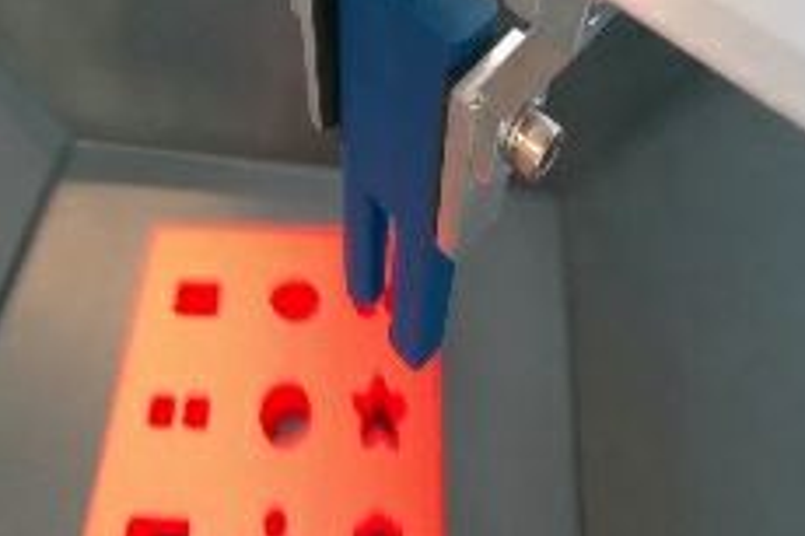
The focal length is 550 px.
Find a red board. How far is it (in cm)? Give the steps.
Pixel: (271, 446)
Edges: (106, 434), (442, 453)
Size in pixels = sqrt((442 - 106)^2 + (453 - 434)^2) = 337 px
Physical size: about 23.0 cm
Depth = focal length * physical size / size in pixels = 550 * 23.0 / 337 = 37.5 cm
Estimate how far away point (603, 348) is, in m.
0.43
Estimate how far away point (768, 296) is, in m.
0.34
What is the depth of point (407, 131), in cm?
12.8
